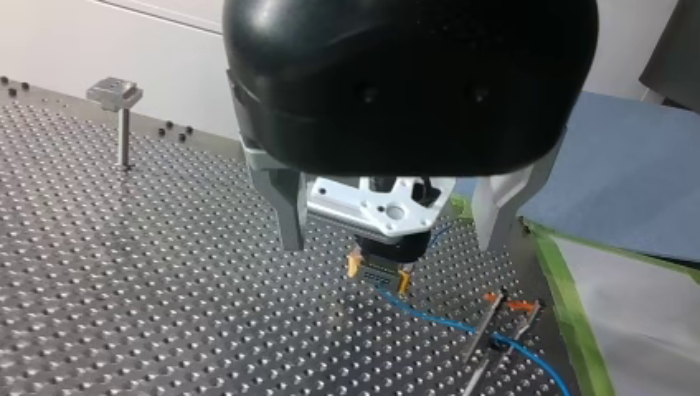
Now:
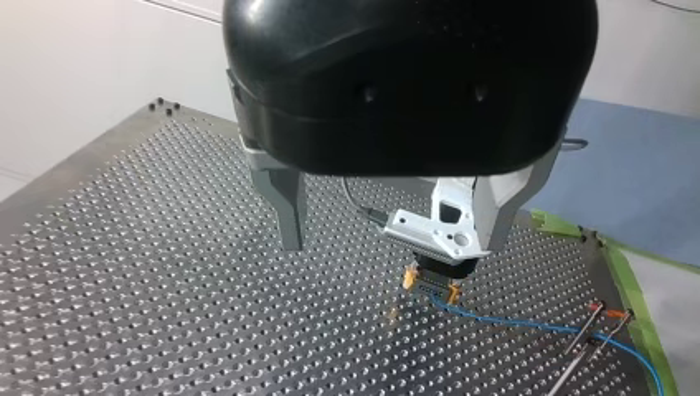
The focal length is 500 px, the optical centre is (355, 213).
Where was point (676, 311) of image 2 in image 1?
[611, 300]
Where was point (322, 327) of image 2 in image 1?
[159, 347]
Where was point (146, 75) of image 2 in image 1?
[26, 65]
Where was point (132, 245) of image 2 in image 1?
out of view
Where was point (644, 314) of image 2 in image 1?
[576, 306]
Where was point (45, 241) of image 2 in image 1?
out of view
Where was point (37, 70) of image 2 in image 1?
out of view
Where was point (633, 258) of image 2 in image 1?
[564, 244]
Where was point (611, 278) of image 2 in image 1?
[539, 266]
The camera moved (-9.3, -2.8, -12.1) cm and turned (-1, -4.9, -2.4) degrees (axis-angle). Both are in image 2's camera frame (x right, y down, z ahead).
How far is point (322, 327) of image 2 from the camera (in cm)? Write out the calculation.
In image 1: (159, 347)
Lens distortion: small
Corrected for the turn = (159, 347) rotated by (1, 4.9, 2.4) degrees = (203, 327)
Shift in x = 203 − 322 = -119 px
Pixels from centre = 203 − 355 = -152 px
Depth = (focal length × move right − pixels from centre × move ahead) ÷ shift = (500 × (-9.3) − (-152) × (-12.1)) ÷ (-119) = (-4650 − 1839.2) ÷ (-119) = -6489.2 ÷ (-119) = 54.5 cm
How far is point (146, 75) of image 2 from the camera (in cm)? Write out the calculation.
In image 1: (26, 65)
Lens distortion: small
Corrected for the turn = (26, 65) rotated by (1, 4.9, 2.4) degrees = (89, 51)
Shift in x = 89 − 146 = -57 px
Pixels from centre = 89 − 355 = -266 px
Depth = (focal length × move right − pixels from centre × move ahead) ÷ shift = (500 × (-9.3) − (-266) × (-12.1)) ÷ (-57) = (-4650 − 3218.6) ÷ (-57) = -7868.6 ÷ (-57) = 138.0 cm
